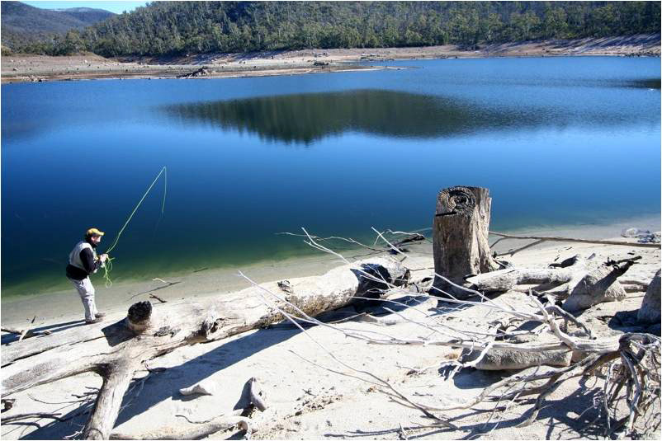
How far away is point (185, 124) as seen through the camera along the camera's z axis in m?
26.5

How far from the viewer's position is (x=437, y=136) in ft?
68.4

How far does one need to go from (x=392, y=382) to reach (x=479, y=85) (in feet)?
128

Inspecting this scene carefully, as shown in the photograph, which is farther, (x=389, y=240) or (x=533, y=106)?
(x=533, y=106)

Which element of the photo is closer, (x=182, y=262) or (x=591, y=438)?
(x=591, y=438)

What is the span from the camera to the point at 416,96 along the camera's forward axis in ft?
111

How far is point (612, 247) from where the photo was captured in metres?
8.49

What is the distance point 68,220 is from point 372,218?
25.2 feet

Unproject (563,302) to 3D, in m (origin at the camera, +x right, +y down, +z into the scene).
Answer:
(2.36, 0.84, 4.90)

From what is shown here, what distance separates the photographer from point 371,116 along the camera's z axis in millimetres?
26250

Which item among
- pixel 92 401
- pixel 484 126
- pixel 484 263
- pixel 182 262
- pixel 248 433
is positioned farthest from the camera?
pixel 484 126

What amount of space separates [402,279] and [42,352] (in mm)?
3644

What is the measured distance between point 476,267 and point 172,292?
5.05m

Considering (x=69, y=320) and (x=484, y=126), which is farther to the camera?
(x=484, y=126)

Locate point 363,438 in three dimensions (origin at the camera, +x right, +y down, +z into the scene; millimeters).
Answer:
(224, 1503, 3314)

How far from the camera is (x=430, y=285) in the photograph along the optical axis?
240 inches

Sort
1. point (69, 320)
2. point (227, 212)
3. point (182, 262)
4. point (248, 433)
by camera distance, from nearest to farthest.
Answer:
1. point (248, 433)
2. point (69, 320)
3. point (182, 262)
4. point (227, 212)

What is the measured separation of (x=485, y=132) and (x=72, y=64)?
77.0 metres

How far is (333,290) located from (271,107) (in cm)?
2820

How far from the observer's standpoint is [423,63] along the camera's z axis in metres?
69.4

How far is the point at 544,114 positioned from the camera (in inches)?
973

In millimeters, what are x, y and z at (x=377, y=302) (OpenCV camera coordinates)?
(571, 1001, 5910)

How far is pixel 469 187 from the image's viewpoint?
5664 mm
